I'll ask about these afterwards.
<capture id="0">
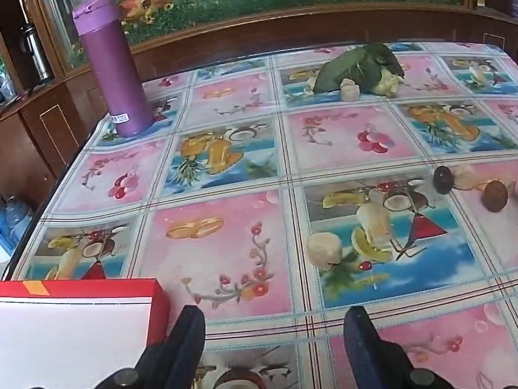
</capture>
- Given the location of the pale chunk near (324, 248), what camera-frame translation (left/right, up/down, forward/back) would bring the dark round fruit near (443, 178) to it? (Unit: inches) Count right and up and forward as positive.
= -4.4, -2.3, -1.2
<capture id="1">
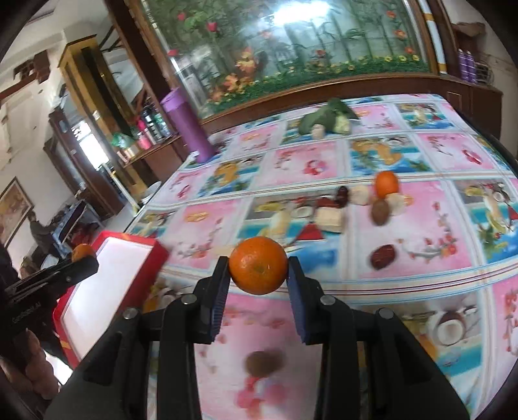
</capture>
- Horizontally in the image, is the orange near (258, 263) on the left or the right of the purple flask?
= right
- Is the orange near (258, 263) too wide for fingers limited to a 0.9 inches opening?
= yes
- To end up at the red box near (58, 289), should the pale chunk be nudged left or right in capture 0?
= left
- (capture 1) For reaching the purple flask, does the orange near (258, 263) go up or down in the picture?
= up
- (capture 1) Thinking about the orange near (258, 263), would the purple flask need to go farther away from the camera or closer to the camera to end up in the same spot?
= closer
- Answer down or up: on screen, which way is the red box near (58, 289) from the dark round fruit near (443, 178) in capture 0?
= down
